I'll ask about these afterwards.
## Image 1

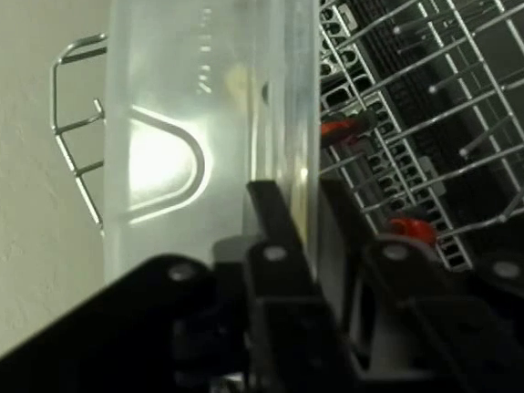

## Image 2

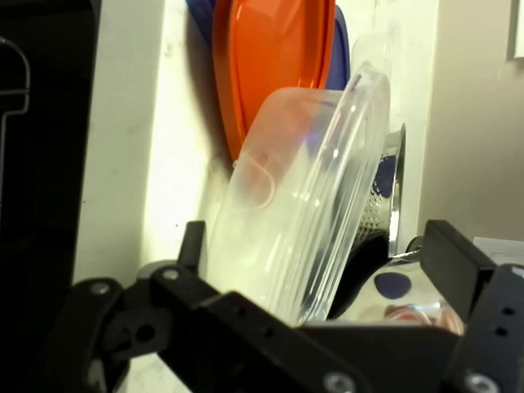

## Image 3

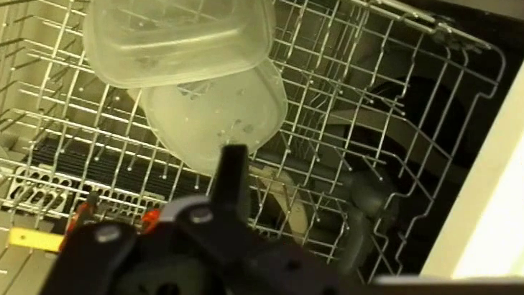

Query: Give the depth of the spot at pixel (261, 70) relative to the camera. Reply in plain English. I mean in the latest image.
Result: Maybe 63.1 cm.
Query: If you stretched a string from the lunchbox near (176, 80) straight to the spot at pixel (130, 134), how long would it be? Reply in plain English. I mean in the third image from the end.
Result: They're about 2.1 cm apart.
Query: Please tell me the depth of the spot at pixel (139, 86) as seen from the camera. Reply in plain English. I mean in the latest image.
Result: The spot at pixel (139, 86) sits about 60.7 cm away.
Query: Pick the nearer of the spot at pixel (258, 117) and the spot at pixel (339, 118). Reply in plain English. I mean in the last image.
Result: It's the spot at pixel (258, 117).
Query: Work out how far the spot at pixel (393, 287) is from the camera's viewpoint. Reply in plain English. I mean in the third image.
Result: Roughly 9.6 cm.
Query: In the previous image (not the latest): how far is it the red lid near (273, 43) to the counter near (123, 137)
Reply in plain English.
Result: 12.8 cm or so.
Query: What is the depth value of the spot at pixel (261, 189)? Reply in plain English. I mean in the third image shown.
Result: Its depth is about 78.7 cm.
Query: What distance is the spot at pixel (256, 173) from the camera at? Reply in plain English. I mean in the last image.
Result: 74.7 cm.
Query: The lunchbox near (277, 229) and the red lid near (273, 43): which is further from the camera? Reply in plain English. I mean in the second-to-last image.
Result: The red lid lies farther out.
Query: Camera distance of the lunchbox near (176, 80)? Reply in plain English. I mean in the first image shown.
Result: About 18.9 cm from the camera.
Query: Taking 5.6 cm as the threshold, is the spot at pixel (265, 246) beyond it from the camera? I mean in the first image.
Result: Yep
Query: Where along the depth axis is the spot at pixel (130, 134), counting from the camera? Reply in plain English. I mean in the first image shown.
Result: Roughly 19.0 cm from the viewpoint.
